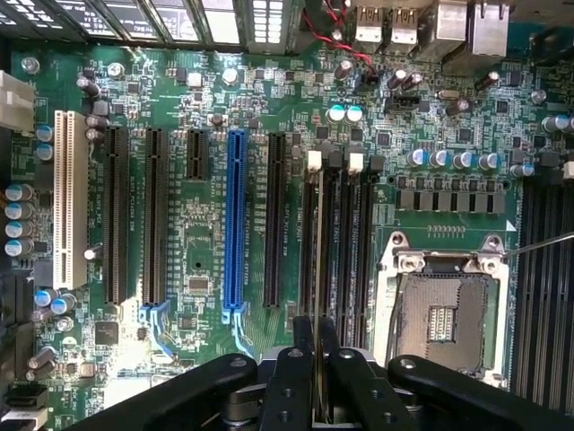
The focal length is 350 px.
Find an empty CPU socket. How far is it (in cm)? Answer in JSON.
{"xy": [444, 309], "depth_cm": 19.6}
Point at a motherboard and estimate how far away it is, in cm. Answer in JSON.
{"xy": [197, 270], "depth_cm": 18.8}
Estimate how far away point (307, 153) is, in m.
0.189
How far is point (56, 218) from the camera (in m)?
0.168
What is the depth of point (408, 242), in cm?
19.4
